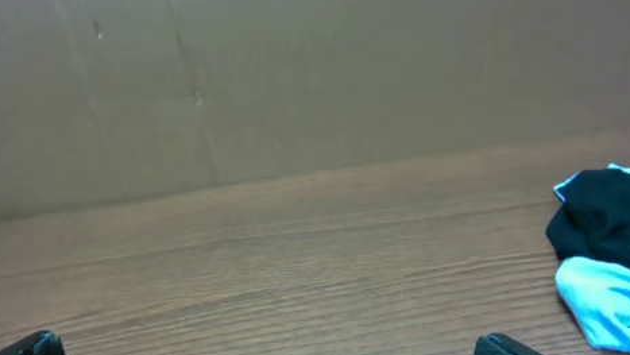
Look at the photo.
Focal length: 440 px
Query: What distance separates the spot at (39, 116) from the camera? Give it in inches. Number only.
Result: 22.5
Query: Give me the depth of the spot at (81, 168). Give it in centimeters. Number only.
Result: 60.9
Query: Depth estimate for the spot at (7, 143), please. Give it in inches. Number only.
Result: 23.0
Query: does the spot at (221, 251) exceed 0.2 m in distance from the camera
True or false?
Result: true
